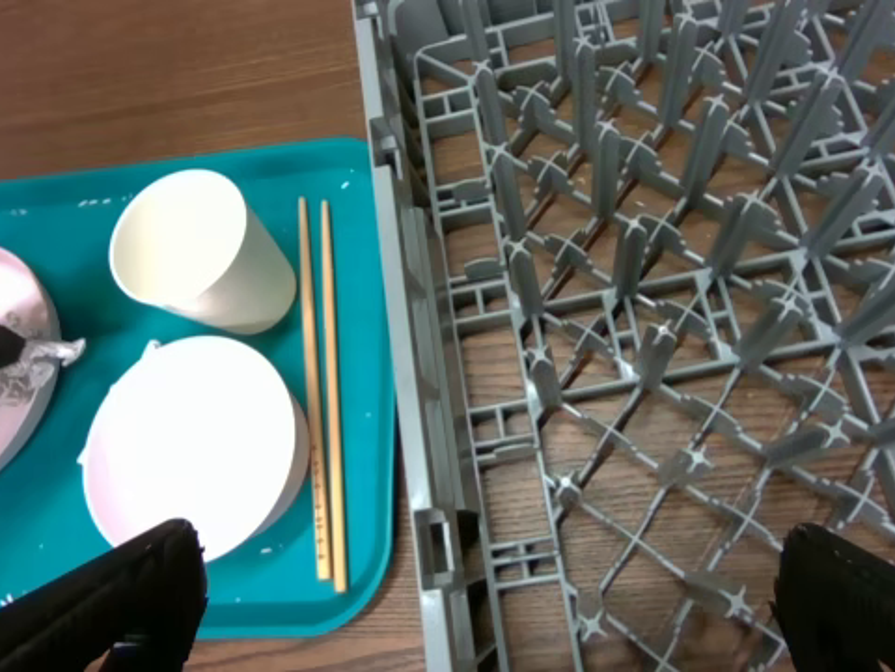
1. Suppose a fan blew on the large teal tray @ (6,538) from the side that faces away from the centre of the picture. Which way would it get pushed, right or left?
Right
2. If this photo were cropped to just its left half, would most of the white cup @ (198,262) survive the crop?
Yes
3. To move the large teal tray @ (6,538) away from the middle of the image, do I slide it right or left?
Left
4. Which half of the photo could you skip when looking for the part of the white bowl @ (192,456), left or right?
Right
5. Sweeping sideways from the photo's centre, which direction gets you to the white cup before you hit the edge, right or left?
Left
